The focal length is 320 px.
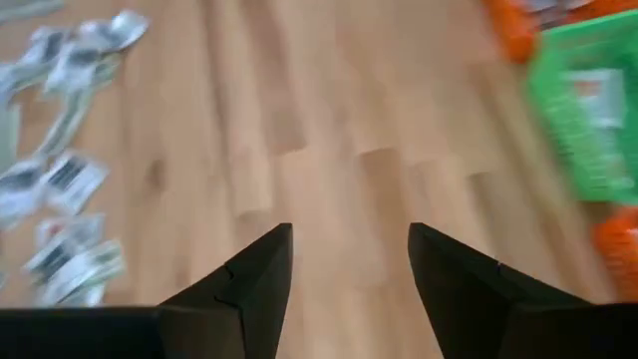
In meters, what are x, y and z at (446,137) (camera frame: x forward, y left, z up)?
(0.306, -0.115, 0.040)

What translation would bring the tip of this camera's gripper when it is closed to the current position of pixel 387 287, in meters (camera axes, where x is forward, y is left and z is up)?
(0.163, -0.042, -0.073)

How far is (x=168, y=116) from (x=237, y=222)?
0.449 ft

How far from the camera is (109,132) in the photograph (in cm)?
33.0

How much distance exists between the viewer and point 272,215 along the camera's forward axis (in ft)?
0.97

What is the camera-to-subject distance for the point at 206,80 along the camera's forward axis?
1.115ft

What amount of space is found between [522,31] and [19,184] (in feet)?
1.64

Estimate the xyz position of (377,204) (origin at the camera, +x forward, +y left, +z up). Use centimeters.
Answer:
(29.2, -4.7, -2.3)

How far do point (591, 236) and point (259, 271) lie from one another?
315 millimetres

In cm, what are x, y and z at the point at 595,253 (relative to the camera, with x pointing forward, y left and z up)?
(26.9, -22.8, -6.3)

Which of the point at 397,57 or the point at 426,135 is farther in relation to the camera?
the point at 397,57

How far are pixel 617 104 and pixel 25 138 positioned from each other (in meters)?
0.58

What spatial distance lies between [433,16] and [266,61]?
185mm

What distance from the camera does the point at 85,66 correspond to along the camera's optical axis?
35.1cm

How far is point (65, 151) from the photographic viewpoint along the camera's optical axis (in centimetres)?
32.4

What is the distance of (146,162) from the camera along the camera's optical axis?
1.044 ft

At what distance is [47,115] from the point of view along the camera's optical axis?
338 mm

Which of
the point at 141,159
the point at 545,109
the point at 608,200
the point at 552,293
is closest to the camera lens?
the point at 552,293

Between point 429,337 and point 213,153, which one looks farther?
point 213,153

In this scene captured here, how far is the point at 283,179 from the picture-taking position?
305mm

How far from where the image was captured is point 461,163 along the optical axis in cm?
29.8

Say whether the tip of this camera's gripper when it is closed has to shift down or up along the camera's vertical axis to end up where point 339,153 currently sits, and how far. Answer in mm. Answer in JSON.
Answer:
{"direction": "up", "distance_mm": 43}

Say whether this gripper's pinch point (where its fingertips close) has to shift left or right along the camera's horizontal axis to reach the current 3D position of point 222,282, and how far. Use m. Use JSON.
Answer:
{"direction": "left", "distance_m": 0.031}

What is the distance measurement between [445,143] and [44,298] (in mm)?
387

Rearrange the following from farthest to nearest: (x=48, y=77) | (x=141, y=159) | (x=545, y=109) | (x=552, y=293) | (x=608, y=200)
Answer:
(x=48, y=77) > (x=141, y=159) > (x=545, y=109) > (x=608, y=200) > (x=552, y=293)

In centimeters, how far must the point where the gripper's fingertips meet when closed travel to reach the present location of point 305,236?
18.4
